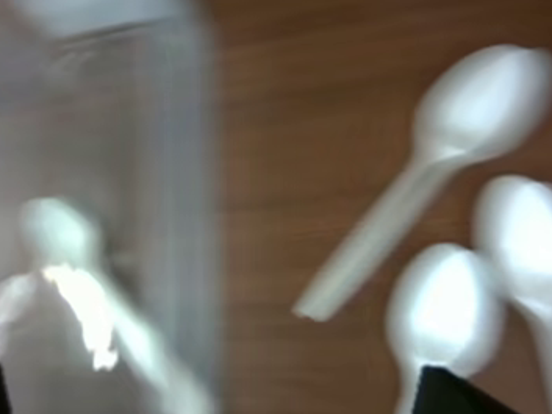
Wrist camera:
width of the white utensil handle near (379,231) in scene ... 0.8 in
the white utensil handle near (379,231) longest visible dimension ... 4.0 in
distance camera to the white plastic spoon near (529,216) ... 9.5 in
